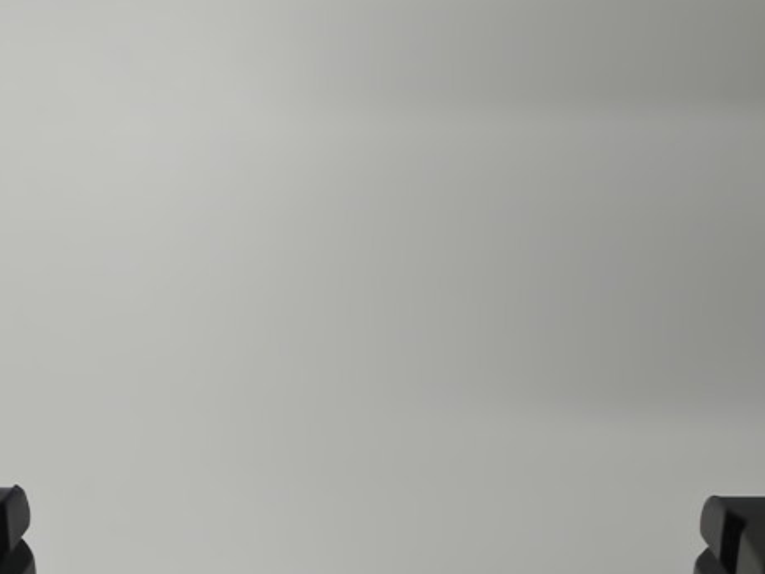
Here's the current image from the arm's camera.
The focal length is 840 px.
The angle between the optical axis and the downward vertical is 17 degrees.
